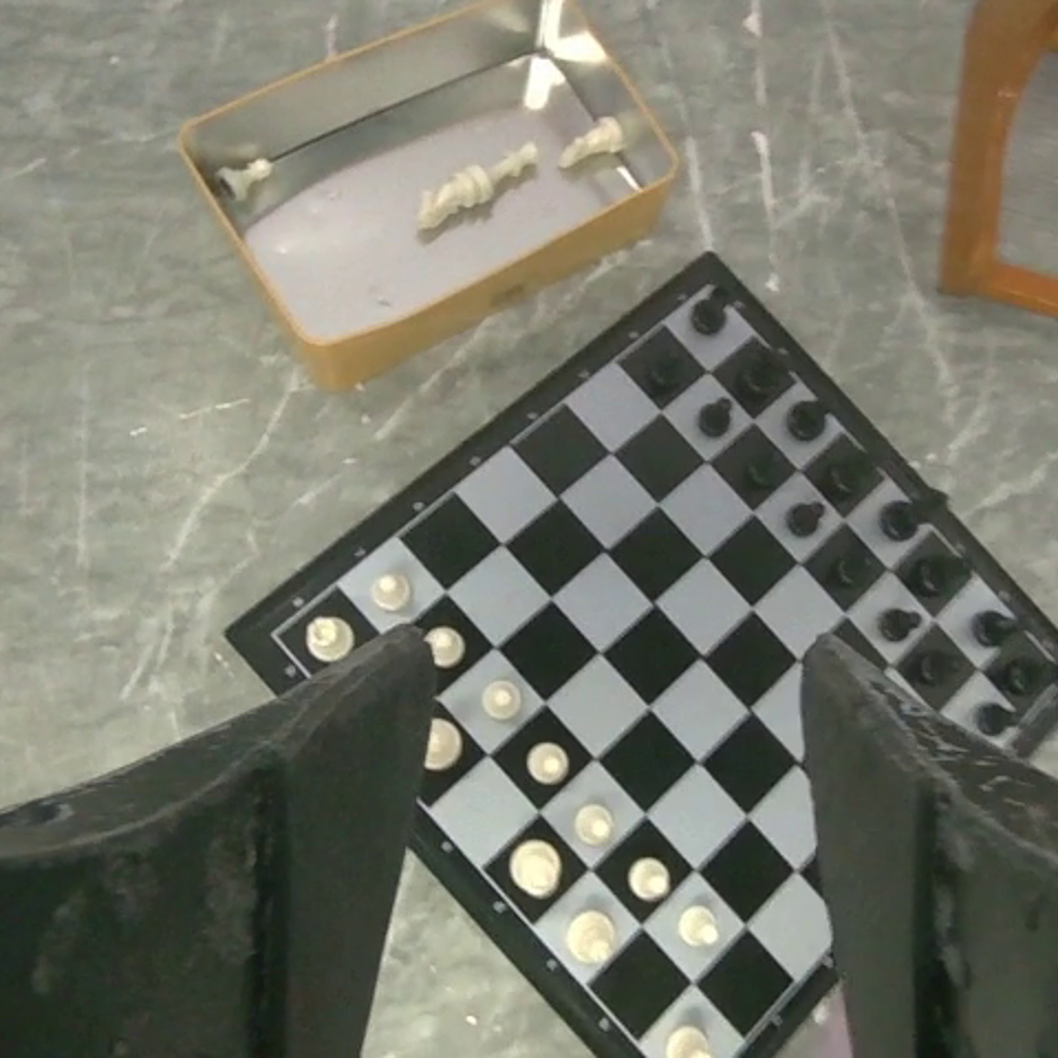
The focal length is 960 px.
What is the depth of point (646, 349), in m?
0.446
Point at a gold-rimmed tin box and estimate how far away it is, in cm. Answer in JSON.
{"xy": [316, 159], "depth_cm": 44.9}
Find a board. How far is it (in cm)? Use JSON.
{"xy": [679, 519], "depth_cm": 43.1}
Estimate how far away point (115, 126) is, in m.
0.437
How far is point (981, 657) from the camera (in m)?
0.447
